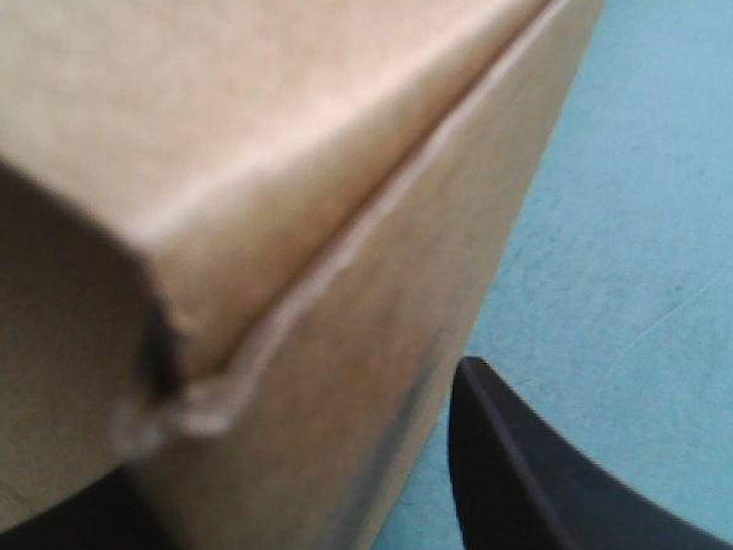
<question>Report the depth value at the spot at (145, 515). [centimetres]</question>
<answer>Around 6.9 centimetres.</answer>
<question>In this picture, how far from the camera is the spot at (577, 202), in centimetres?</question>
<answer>That's 28.3 centimetres.</answer>
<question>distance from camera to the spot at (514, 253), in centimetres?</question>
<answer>26.8 centimetres.</answer>
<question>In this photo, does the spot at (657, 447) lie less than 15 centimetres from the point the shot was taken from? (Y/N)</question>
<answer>N</answer>
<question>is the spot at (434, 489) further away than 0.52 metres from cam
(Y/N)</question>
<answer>N</answer>
